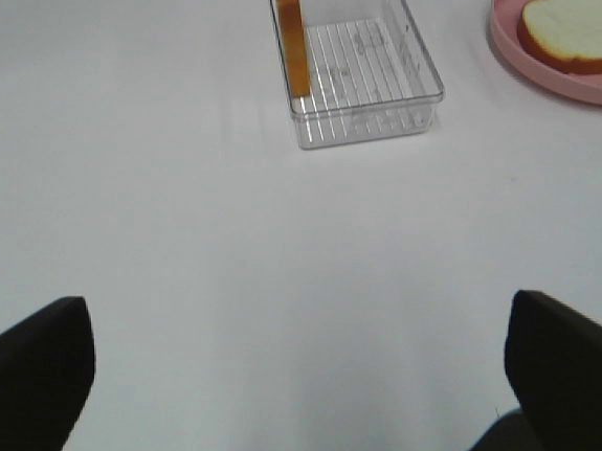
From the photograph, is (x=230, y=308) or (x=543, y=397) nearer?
(x=543, y=397)

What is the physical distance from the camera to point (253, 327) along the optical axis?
0.374m

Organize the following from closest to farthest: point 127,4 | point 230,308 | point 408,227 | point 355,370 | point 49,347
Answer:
point 49,347, point 355,370, point 230,308, point 408,227, point 127,4

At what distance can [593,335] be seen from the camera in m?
0.097

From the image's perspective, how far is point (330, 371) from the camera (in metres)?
0.355

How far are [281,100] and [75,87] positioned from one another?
0.208 m

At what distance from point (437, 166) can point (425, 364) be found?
175 mm

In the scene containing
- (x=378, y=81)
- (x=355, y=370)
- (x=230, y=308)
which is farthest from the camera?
(x=378, y=81)

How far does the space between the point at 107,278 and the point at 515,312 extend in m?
0.343

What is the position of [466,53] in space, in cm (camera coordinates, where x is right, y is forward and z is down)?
(17.0, 52.4, -17.6)

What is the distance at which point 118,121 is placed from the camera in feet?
1.605

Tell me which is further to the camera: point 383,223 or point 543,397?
point 383,223

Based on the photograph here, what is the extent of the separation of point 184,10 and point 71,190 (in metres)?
0.258

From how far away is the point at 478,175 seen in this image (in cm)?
44.2

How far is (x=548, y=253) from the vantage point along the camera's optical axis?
399 millimetres

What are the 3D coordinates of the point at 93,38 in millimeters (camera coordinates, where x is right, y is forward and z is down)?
(-226, 555, -204)

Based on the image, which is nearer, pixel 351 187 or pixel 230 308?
pixel 230 308

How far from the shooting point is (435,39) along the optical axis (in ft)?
1.764

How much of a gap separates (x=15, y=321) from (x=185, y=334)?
0.126 meters

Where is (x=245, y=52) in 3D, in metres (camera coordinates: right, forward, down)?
(-0.059, 0.537, -0.182)

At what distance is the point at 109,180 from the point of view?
0.451m

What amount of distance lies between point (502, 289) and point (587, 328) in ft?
0.988

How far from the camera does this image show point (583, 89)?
1.510 feet
